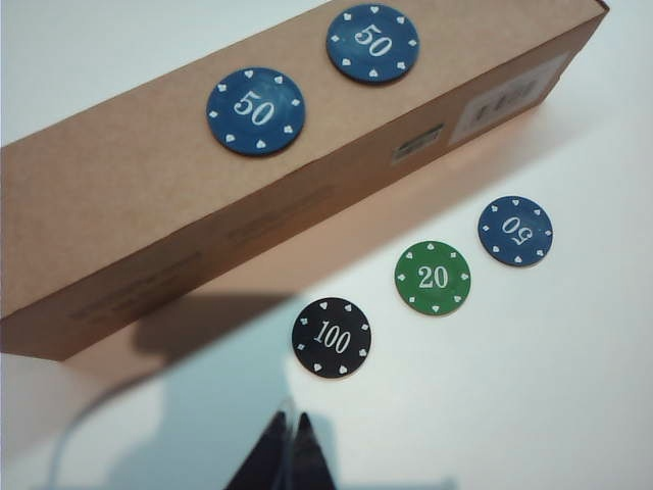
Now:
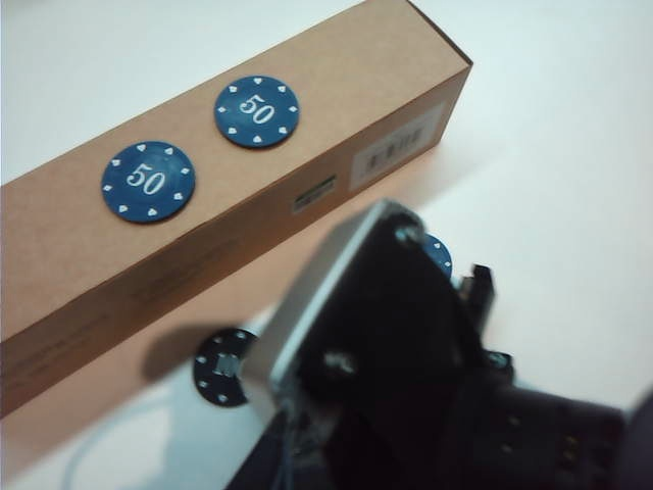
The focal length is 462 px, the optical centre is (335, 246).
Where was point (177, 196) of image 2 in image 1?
[287, 129]
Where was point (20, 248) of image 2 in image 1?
[121, 171]
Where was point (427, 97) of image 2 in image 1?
[556, 42]
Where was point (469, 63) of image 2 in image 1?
[605, 9]
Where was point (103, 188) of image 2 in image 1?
[209, 114]
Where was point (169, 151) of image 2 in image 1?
[279, 80]
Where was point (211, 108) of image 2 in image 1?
[324, 36]
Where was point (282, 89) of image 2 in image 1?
[400, 20]
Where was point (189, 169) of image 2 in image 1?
[299, 101]
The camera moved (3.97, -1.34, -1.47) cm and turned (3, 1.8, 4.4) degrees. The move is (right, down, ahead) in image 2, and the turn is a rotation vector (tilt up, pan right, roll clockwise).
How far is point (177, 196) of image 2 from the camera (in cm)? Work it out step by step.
Match in image 1: (287, 129)
Lens distortion: small
With the camera's turn undone = (287, 129) rotated by (-3, -1.8, -4.4) degrees = (265, 159)
Disparity in x = 265 − 177 = 88 px
Pixels from centre = 265 − 335 = -70 px
Depth = (focal length × move right − pixels from centre × move ahead) / disparity = (462 × 3.97 − (-70) × (-1.47)) / 88 = (1834.14 − 102.9) / 88 = 1731.24 / 88 = 19.7 cm
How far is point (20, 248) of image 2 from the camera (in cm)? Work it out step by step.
Match in image 1: (121, 171)
Lens distortion: small
With the camera's turn undone = (121, 171) rotated by (-3, -1.8, -4.4) degrees = (100, 212)
Disparity in x = 100 − 20 = 80 px
Pixels from centre = 100 − 335 = -235 px
Depth = (focal length × move right − pixels from centre × move ahead) / disparity = (462 × 3.97 − (-235) × (-1.47)) / 80 = (1834.14 − 345.45) / 80 = 1488.69 / 80 = 18.6 cm
